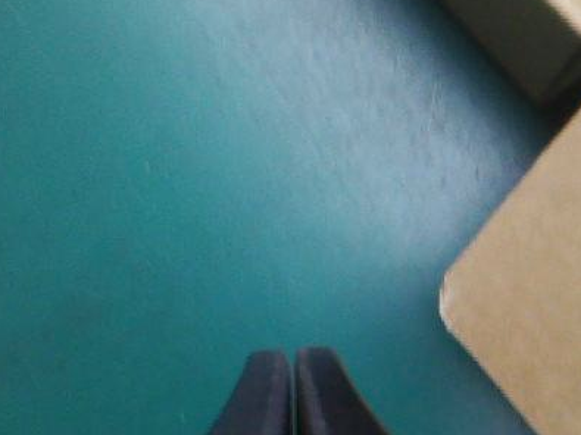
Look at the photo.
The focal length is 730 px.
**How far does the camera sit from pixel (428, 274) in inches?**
Around 12.4 inches.

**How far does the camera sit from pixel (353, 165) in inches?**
Around 12.9 inches.

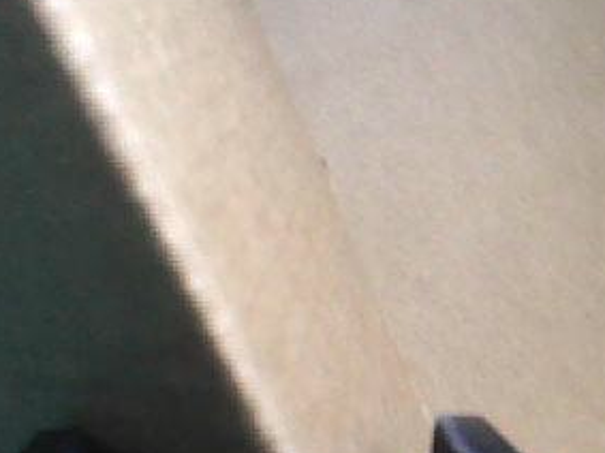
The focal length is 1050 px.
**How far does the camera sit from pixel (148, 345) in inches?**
Around 4.0 inches.

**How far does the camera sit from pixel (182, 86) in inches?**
Around 4.6 inches.

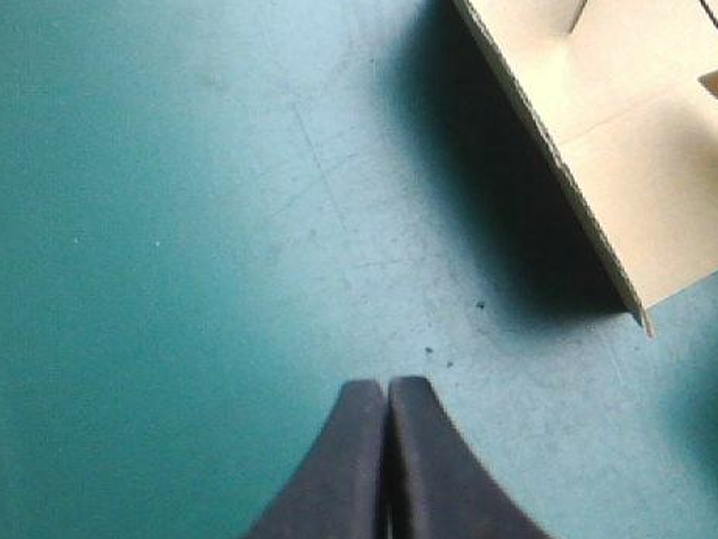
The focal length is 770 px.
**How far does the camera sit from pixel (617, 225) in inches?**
Around 13.2 inches.

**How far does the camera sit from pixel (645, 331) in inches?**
Around 12.7 inches.

